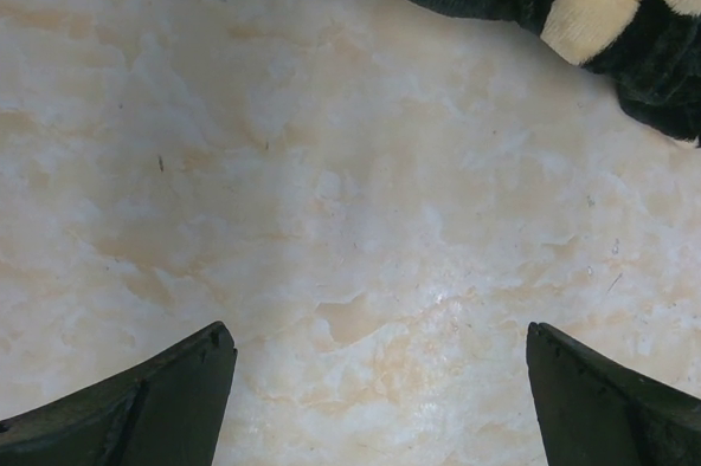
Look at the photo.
how far do I still have to push forward to be even with the black blanket at (674,46)
Options: 22.6cm | 16.1cm
Answer: 16.1cm
The black blanket at (674,46) is to the right of the end effector, true?
Options: Yes | No
Answer: Yes
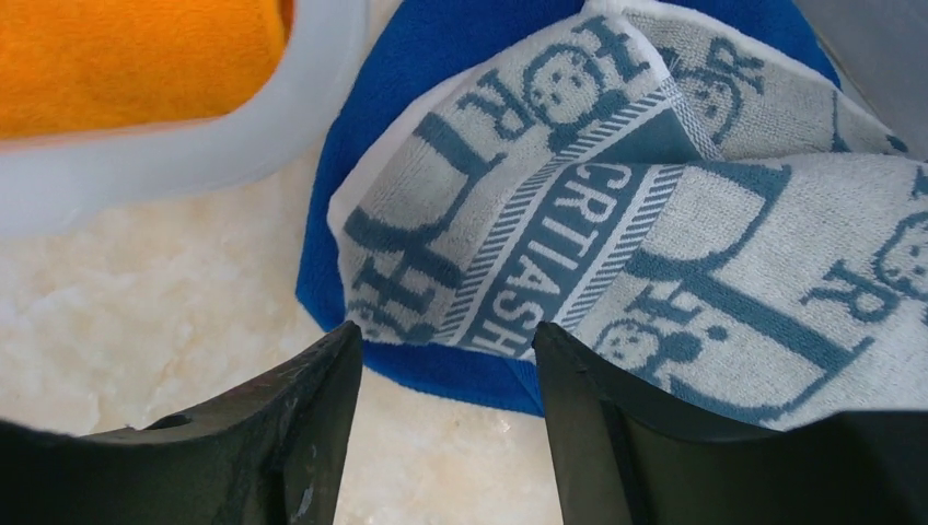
how far do I still have to push forward to be even with the printed towel at (657,219)
Options: 1.5cm | 0.8cm | 2.8cm
Answer: 2.8cm
The printed towel at (657,219) is to the right of the end effector, true?
Options: Yes | No
Answer: Yes
